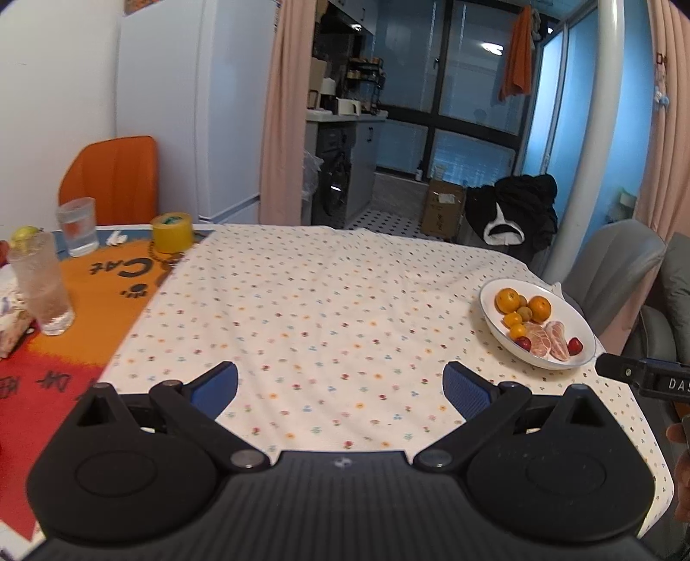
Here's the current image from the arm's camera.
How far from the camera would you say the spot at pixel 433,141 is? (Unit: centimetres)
It's about 263.2 centimetres away.
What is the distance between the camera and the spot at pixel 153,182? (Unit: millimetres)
886 millimetres from the camera.
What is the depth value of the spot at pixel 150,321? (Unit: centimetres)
The depth is 35.8 centimetres.
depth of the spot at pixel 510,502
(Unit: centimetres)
Estimated at 4.2 centimetres.
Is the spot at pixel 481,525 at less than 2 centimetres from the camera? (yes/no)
no
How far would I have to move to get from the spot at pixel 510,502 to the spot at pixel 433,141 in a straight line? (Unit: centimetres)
Roughly 304.2 centimetres.
